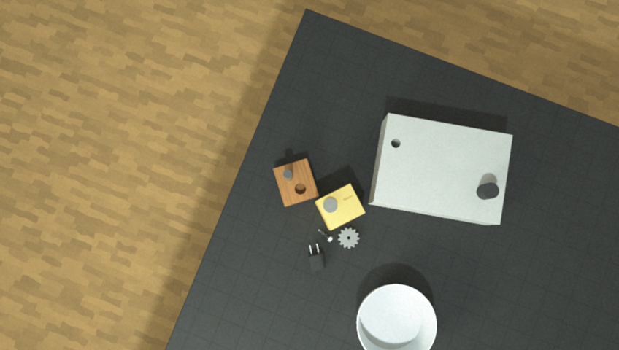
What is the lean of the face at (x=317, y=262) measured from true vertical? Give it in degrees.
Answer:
89°
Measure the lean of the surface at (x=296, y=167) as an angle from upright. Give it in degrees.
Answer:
90°
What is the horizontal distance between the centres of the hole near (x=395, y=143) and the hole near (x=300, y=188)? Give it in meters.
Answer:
0.177 m
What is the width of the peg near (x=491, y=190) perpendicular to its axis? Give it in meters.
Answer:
0.026 m
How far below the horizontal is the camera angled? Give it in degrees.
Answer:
84°
